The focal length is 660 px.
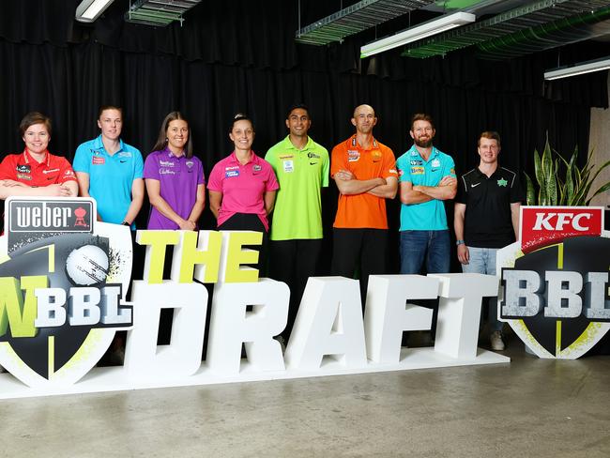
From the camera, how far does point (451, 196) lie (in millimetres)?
5129

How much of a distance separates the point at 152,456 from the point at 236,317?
128cm

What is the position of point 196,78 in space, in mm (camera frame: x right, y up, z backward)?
(-888, 1234, -5398)

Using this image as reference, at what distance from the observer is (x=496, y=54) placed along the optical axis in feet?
20.5

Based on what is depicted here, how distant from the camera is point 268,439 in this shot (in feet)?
9.55

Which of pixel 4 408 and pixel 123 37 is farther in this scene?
pixel 123 37

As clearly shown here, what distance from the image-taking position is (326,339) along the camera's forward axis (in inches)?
159

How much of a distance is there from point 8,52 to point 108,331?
2358 mm

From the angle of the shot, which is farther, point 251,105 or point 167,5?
point 251,105

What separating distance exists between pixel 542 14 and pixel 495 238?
1.79m

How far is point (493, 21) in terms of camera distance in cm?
534

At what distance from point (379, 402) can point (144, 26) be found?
11.0 ft

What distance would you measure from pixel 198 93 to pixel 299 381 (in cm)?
266

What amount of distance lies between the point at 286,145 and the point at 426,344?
188cm

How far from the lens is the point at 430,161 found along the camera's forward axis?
17.2 feet

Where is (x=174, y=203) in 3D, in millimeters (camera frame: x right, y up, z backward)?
(-940, 185, -4730)

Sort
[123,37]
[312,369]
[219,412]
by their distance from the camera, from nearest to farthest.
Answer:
[219,412], [312,369], [123,37]

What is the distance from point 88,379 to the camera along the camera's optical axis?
3777mm

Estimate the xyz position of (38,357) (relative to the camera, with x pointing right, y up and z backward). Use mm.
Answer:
(-1457, -702, -3609)

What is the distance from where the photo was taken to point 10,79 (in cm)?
478

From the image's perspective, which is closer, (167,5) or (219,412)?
(219,412)

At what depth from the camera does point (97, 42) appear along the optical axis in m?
4.94

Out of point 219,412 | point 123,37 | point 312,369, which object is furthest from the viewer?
point 123,37
